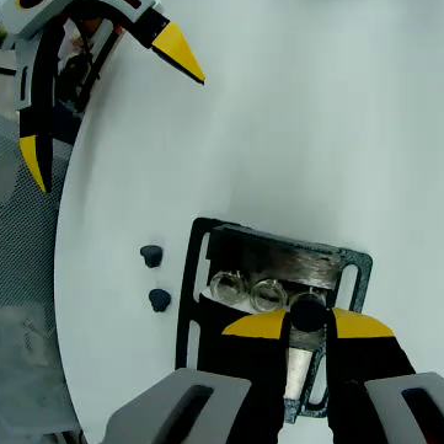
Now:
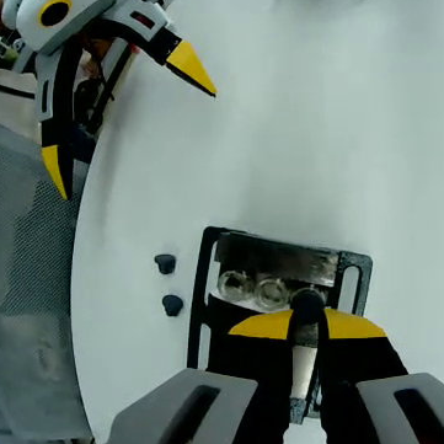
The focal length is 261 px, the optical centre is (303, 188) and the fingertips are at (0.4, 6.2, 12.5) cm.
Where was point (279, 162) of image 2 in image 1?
[273, 152]
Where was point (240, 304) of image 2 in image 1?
[235, 306]
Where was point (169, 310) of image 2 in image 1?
[155, 305]
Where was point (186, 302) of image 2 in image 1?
[174, 297]
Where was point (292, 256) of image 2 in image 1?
[290, 256]
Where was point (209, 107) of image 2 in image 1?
[198, 94]
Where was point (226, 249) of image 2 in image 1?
[219, 247]
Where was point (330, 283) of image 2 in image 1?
[330, 285]
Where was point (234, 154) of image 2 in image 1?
[224, 142]
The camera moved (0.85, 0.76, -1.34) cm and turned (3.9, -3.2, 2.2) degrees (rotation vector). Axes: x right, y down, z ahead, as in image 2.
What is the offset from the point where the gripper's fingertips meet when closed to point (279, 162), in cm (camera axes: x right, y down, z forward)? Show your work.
In image 1: (273, 152)
Lens distortion: small
Corrected for the turn = (273, 152) rotated by (-3.9, 3.2, -2.2) degrees = (287, 171)
Disparity in y = 171 − 162 = 9 px, too small to triangulate
Depth by eye ≈ 21.5 cm
Right of the camera = (x − centre x) × depth / focal length = (279 − 303) × 21.5 / 261 = -2.0 cm
Down from the camera = (y − centre y) × depth / focal length = (162 − 188) × 21.5 / 261 = -2.1 cm
Offset = (right, down, depth) − fingertips = (-2.0, -2.1, 21.5) − (0.4, 6.2, 12.5) = (-2.4, -8.3, 9.0) cm
Between the fingers? no
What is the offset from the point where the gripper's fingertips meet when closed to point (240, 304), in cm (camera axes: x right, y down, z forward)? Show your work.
In image 1: (235, 306)
Lens distortion: large, but it has little effect on this depth
Corrected for the turn = (235, 306) rotated by (-3.9, 3.2, -2.2) degrees = (253, 329)
Disparity in y = 329 − 304 = 25 px
Pixels from centre = 329 − 188 = 141 px
Depth = (focal length × move down − pixels from centre × move ahead) / disparity = (261 × 0.76 − 141 × (-1.34)) / 25 = (198.36 − (-188.94)) / 25 = 387.3 / 25 = 15.5 cm
Right of the camera ≈ -4.1 cm
Down from the camera ≈ 7.6 cm
Offset = (right, down, depth) − fingertips = (-4.1, 7.6, 15.5) − (0.4, 6.2, 12.5) = (-4.5, 1.4, 3.0) cm
Between the fingers? no
